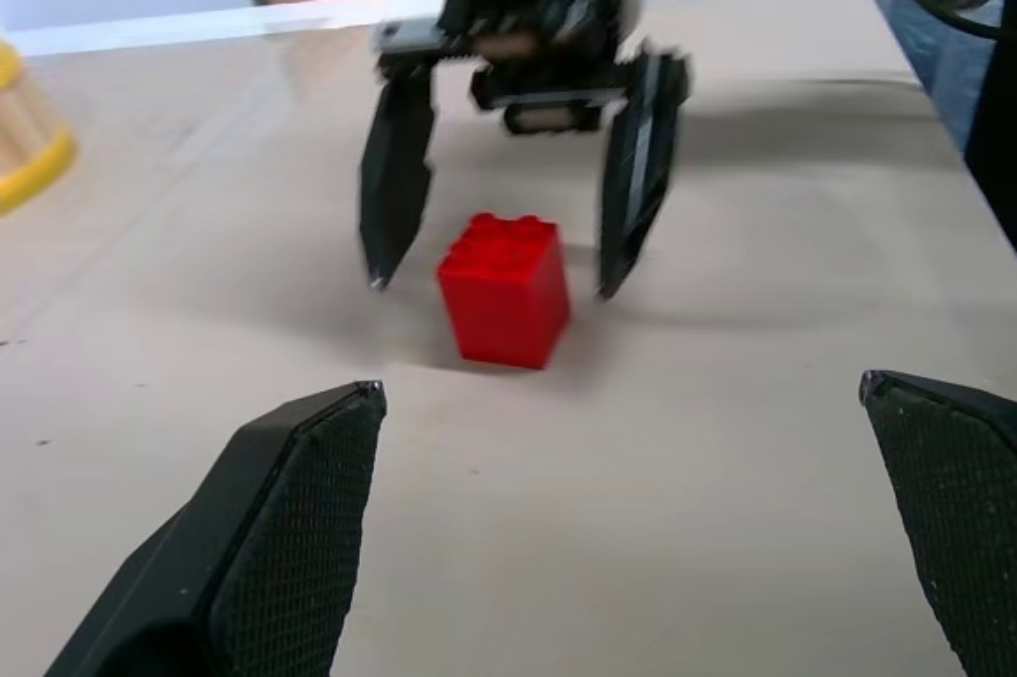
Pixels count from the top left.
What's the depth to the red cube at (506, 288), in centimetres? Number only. 20.9
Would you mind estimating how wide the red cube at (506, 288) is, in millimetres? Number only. 43
